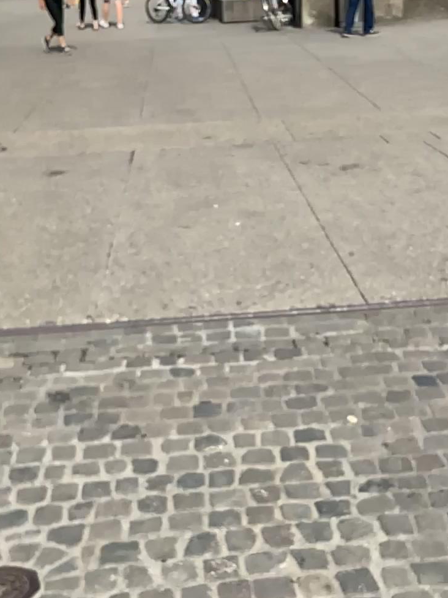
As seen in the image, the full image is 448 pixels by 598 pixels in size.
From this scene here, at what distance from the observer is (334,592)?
225 centimetres

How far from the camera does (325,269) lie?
174 inches

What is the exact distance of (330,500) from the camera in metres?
2.62

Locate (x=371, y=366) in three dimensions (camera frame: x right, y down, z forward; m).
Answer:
(0.51, 0.23, 3.39)

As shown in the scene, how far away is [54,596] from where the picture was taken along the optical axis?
7.59ft

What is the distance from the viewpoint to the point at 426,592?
2.23 metres

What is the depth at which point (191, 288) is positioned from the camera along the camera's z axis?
14.2 feet

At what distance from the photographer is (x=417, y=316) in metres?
3.84

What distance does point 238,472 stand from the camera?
9.13 feet

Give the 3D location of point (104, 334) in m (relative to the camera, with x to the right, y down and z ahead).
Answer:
(-0.46, 0.14, 3.80)

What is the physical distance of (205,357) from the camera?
3536 mm
